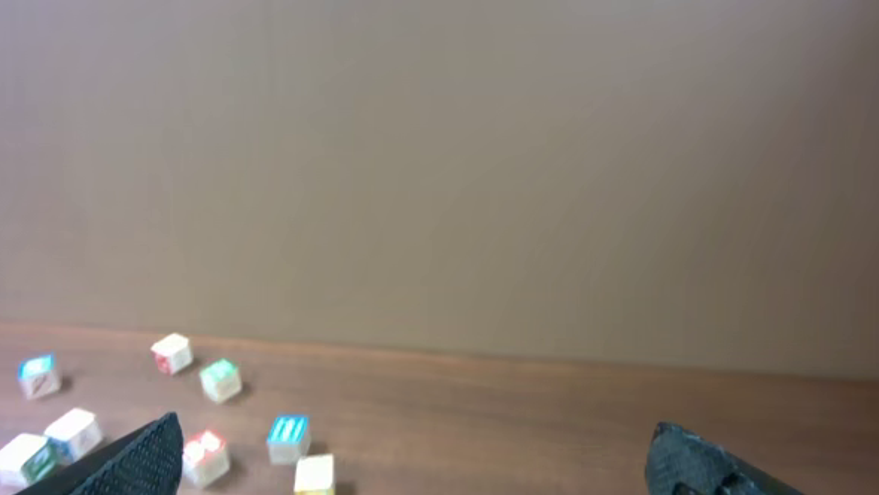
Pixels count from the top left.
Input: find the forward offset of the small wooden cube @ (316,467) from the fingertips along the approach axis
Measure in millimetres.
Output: ~223 mm
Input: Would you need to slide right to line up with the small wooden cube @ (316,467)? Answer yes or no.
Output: No
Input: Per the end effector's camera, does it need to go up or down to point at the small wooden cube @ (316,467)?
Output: Down
